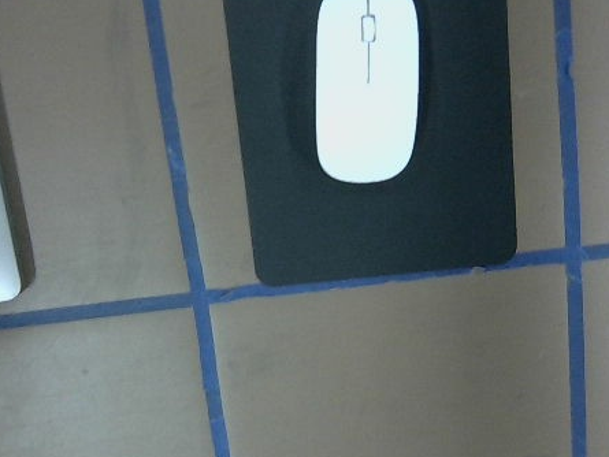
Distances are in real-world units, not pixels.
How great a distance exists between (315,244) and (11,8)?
22.6cm

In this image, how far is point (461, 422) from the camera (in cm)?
42.3

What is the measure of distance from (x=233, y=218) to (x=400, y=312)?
0.122 m

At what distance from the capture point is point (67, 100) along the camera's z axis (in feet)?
1.234

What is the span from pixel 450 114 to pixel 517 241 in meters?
0.090

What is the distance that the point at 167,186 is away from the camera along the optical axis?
38.8cm

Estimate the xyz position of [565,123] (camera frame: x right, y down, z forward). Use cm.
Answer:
(15.7, -6.3, 39.2)

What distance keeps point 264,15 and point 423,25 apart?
93 millimetres

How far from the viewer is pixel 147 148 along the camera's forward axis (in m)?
0.384

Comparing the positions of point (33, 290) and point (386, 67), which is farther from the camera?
point (33, 290)

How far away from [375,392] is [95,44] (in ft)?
0.911

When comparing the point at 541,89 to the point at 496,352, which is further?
the point at 496,352

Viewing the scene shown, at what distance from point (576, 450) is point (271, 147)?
0.942 feet

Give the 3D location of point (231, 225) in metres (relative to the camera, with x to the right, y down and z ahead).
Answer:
(-0.045, -0.002, 0.394)

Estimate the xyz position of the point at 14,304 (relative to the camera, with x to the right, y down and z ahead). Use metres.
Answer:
(-0.184, 0.048, 0.396)

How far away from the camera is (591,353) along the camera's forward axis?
0.418 metres

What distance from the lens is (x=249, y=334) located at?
1.335 feet

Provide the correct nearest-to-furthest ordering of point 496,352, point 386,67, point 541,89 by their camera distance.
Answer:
1. point 386,67
2. point 541,89
3. point 496,352

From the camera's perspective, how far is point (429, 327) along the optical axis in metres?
0.411

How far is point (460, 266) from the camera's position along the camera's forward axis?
0.404 meters

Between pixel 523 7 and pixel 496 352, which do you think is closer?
pixel 523 7

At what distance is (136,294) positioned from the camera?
39.9 centimetres

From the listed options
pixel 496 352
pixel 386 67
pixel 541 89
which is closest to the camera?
pixel 386 67
